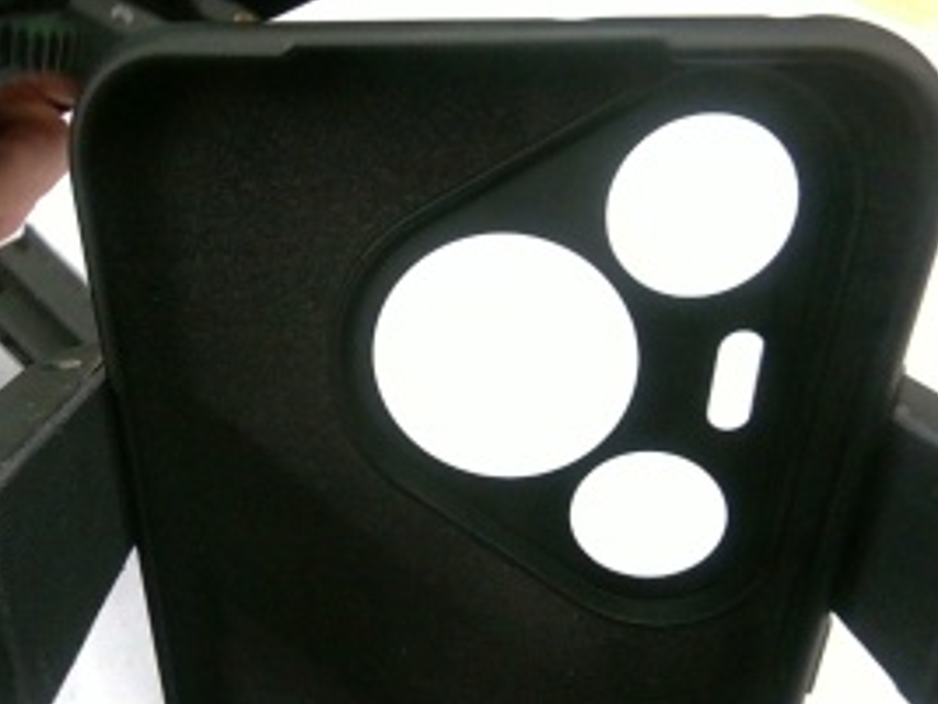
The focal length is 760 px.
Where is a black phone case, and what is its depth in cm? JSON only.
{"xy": [421, 667], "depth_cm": 8.9}
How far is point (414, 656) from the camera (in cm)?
8.9
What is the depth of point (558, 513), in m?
0.08
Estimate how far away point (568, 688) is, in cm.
8.8
